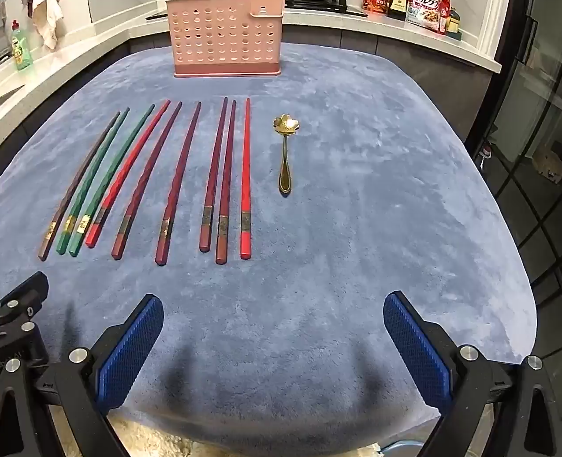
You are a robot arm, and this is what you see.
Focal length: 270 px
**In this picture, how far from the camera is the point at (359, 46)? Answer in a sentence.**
It's roughly 27.2 inches from the lens.

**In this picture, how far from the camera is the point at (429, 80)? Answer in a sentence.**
It's roughly 29.8 inches from the lens.

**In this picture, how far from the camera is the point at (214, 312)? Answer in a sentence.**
It's roughly 6.6 inches from the lens.

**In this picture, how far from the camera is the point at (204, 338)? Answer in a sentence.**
It's roughly 6.1 inches from the lens.

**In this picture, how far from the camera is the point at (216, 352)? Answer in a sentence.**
It's roughly 5.9 inches from the lens.

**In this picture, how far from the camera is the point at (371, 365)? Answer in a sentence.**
It's roughly 5.9 inches from the lens.

